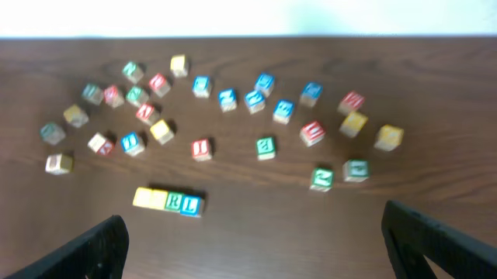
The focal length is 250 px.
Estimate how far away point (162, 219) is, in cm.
45.8
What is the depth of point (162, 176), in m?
0.490
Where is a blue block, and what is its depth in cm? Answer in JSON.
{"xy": [192, 201], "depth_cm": 43.3}
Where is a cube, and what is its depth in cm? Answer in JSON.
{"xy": [57, 167], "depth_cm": 49.2}
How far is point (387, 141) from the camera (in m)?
0.433
